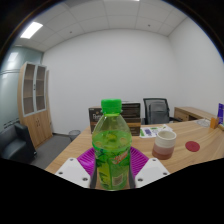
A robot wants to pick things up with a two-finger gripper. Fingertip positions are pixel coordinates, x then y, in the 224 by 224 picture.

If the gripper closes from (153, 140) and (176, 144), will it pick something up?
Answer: Yes

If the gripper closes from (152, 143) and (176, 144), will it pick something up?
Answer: Yes

